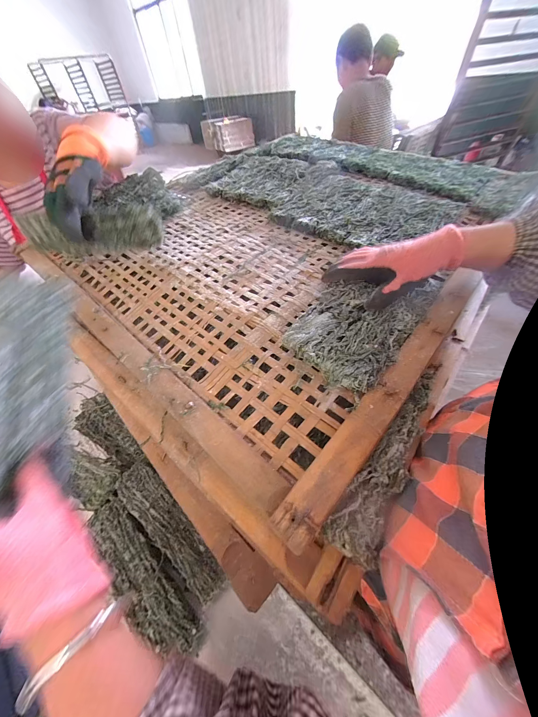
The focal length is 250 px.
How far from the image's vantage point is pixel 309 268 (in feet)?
1.367

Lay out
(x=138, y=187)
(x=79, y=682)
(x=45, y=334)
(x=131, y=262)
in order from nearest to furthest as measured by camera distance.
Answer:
(x=79, y=682) < (x=45, y=334) < (x=131, y=262) < (x=138, y=187)

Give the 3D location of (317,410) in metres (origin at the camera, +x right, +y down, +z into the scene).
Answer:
(0.053, 0.056, 0.271)

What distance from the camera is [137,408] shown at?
34.9 cm

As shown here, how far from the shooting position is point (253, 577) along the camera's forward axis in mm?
265

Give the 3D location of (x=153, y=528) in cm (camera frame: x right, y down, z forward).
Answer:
(-17.1, 25.2, 36.8)

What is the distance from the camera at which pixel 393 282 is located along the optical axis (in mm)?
313

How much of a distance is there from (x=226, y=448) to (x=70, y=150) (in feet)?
1.681

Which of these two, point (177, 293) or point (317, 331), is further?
point (177, 293)

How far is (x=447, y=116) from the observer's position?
170.5 cm

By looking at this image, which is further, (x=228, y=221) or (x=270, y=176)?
(x=270, y=176)

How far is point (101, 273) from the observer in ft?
1.475

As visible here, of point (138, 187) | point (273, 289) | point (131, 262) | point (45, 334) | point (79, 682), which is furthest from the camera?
point (138, 187)

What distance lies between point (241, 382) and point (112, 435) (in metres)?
0.355

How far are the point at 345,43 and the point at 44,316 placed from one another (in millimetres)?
1437

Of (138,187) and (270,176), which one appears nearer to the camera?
(138,187)

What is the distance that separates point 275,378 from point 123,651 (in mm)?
246

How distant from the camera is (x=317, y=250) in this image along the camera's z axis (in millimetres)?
450

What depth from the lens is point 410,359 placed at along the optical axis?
292 mm

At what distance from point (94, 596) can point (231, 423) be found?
158mm

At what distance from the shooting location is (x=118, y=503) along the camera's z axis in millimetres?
396

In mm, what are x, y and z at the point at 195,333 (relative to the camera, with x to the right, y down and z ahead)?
(-103, -35, 347)

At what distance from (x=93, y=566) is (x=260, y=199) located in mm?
644
